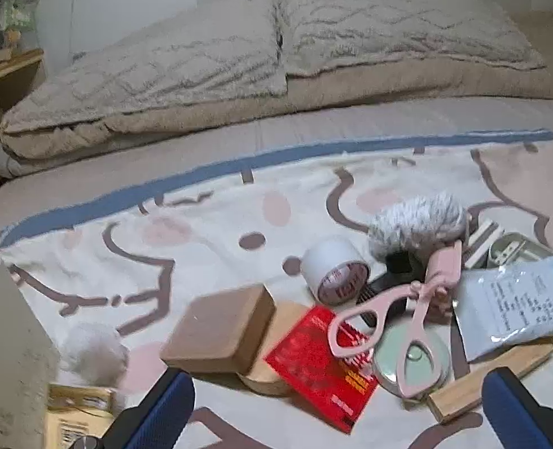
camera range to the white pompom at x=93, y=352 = 19 centimetres.
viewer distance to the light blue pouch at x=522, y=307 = 18 centimetres.
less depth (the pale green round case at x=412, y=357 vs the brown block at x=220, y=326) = The pale green round case.
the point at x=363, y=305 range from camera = 20 centimetres.
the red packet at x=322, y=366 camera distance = 18 centimetres.
